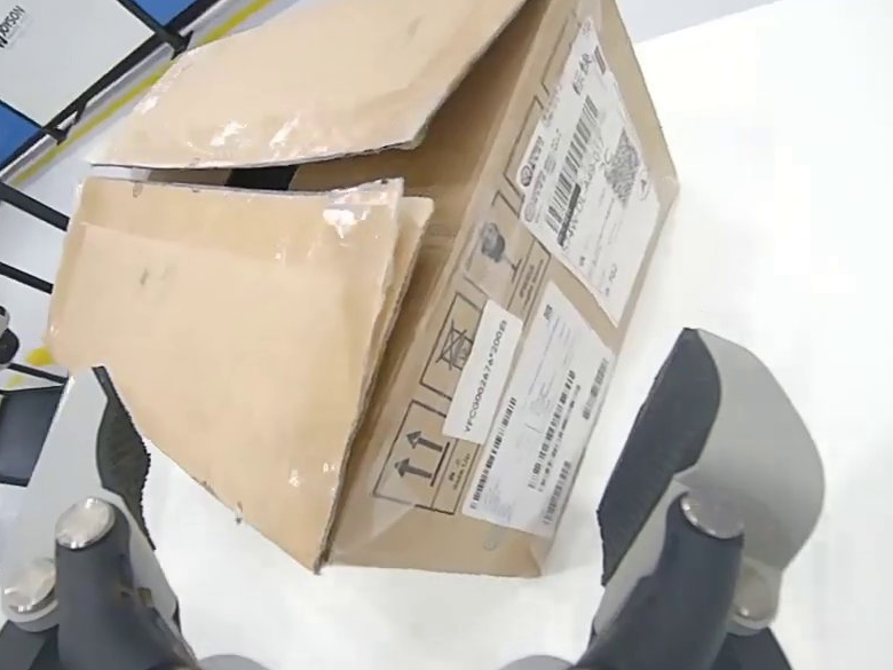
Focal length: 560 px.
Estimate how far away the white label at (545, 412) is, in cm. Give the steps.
True size ≈ 10.2 cm
Opposite edges: (505, 526), (581, 315)
Size in pixels = sqrt((581 - 505)^2 + (526 - 315)^2) = 224 px
Depth = focal length * true size / size in pixels = 560 * 10.2 / 224 = 25.5 cm
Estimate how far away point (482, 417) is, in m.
0.221
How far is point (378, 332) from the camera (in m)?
0.173
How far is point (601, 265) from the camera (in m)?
0.267
